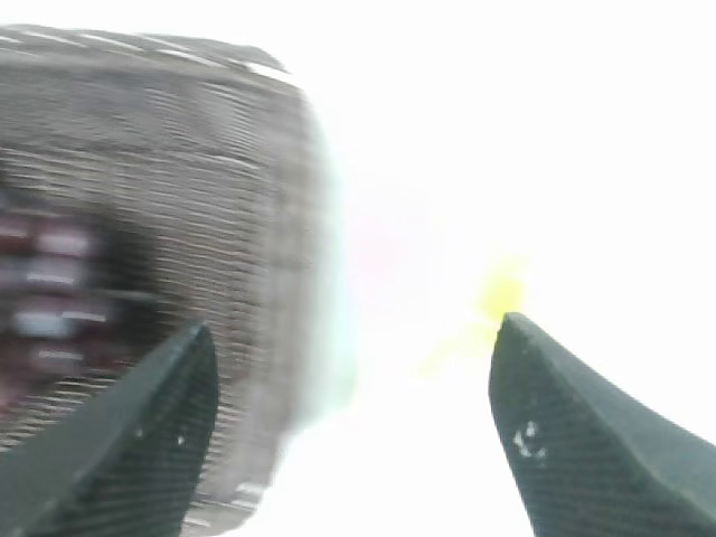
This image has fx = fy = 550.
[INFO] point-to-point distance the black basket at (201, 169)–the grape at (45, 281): 3.7 inches.
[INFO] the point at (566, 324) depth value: 11.5 inches.
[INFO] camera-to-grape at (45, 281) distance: 10.8 inches.
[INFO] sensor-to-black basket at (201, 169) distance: 11.5 inches.
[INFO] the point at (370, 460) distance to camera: 12.0 inches.
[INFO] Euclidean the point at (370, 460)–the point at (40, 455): 10.0 inches.
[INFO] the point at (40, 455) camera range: 2.8 inches.
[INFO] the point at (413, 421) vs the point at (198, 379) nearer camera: The point at (198, 379).
